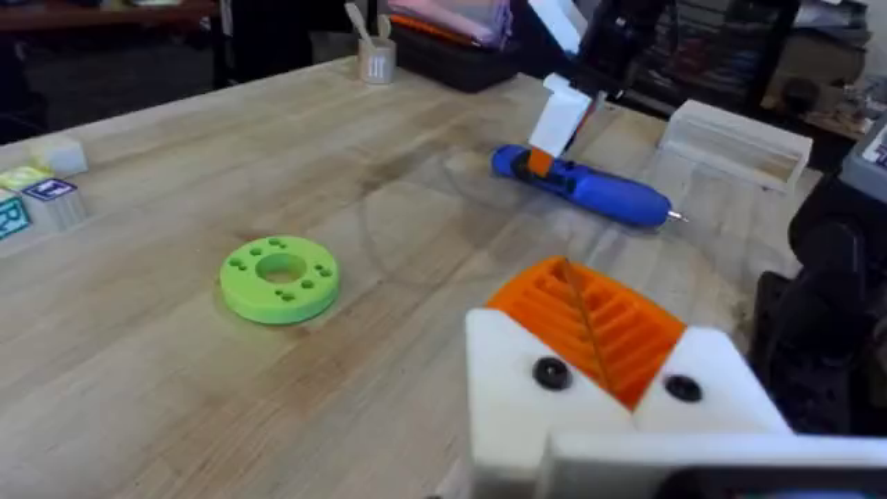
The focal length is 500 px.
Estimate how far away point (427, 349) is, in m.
0.369
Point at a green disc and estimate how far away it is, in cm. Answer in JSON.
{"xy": [279, 276], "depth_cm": 39.9}
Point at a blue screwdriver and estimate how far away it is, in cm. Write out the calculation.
Position in the image: (604, 193)
Endpoints: (492, 156), (685, 220)
Size in pixels = sqrt((685 - 492)^2 + (220 - 156)^2) = 203 px
Physical size ≈ 23.2 cm
Depth = focal length * physical size / size in pixels = 500 * 23.2 / 203 = 57.1 cm
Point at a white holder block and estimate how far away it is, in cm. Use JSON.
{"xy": [725, 140], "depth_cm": 71.9}
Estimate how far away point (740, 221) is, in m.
0.608
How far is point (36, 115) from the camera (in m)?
1.271
